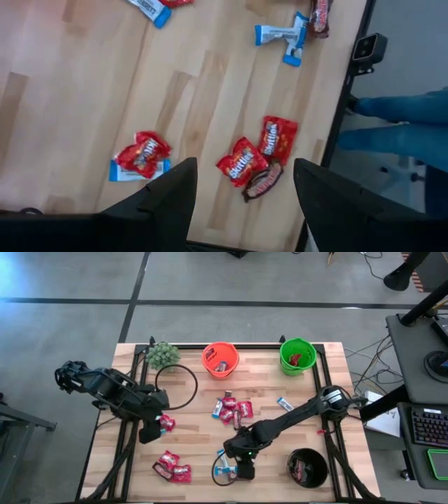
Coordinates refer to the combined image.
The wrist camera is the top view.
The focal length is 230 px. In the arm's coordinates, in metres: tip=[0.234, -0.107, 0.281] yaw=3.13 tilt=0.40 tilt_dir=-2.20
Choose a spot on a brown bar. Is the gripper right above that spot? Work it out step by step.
Brown bar: at (263, 183)
Going straight down, the gripper lands at: (192, 134)
Gap right in the image ≈ 0.118 m
Gap up in the image ≈ -0.086 m
Image right, in the arm's axes = (cos(yaw), sin(yaw)) = (cos(3.13), sin(3.13)) = (-1.000, 0.012)
Image up, in the arm's axes = (-sin(yaw), cos(yaw)) = (-0.012, -1.000)
Move = gap right × image right + gap up × image up = 0.118 × (-1.000, 0.012) + (-0.086) × (-0.012, -1.000) = (-0.117, 0.087) m
New position = tip + move = (0.234, -0.107) + (-0.117, 0.087) = (0.117, -0.020) m
Length of the move = √((-0.117)² + 0.087²) = 0.146 m
Lined up (within 0.02 m)? 0.146 ≥ 0.02, so no
